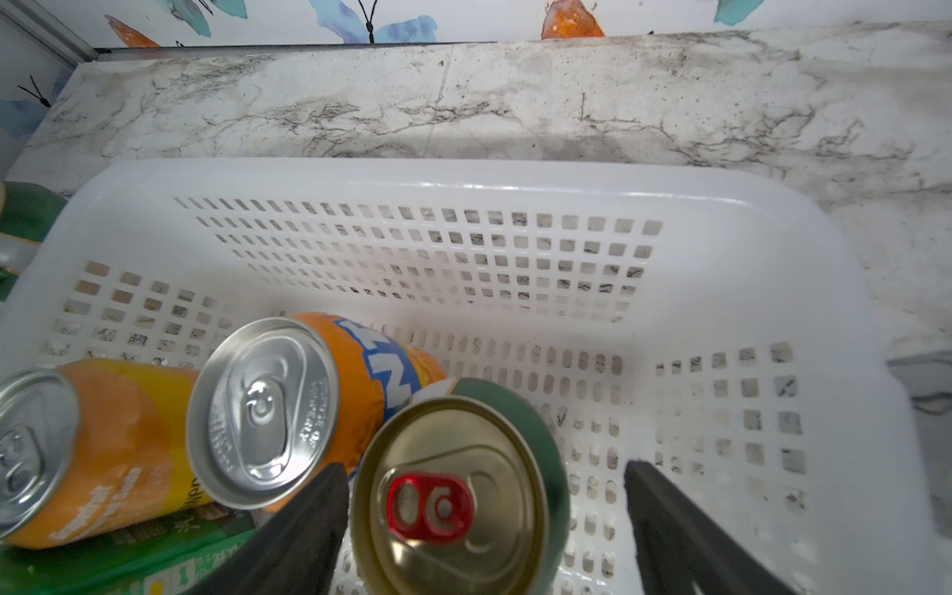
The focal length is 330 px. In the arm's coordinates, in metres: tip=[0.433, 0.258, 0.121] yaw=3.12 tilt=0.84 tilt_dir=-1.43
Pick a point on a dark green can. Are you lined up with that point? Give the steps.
Dark green can: pixel (453, 495)
Spot straight below the gripper: (480, 485)
Gap right in the picture ≈ -0.005 m
Gap up in the picture ≈ -0.001 m
Picture right, in the arm's axes = (cos(yaw), sin(yaw)) = (cos(3.12), sin(3.12)) = (-1.000, 0.022)
Picture up, in the arm's axes = (-sin(yaw), cos(yaw)) = (-0.022, -1.000)
Move = gap right × picture right + gap up × picture up = -0.005 × (-1.000, 0.022) + (-0.001) × (-0.022, -1.000) = (0.005, 0.001) m
Goal = tip + move = (0.433, 0.258) + (0.005, 0.001) = (0.438, 0.259) m
Length of the move = √(0.005² + 0.001²) = 0.005 m
Lined up (within 0.02 m)? 0.005 < 0.02, so yes
